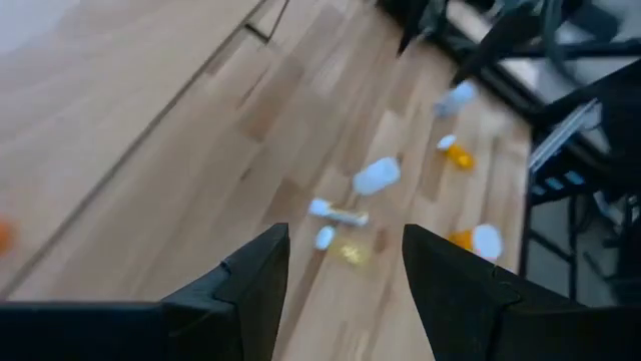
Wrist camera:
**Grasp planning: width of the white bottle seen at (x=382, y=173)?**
0.032 m

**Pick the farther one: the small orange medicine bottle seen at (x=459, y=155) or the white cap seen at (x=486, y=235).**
the small orange medicine bottle

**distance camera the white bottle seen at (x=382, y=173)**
0.390 m

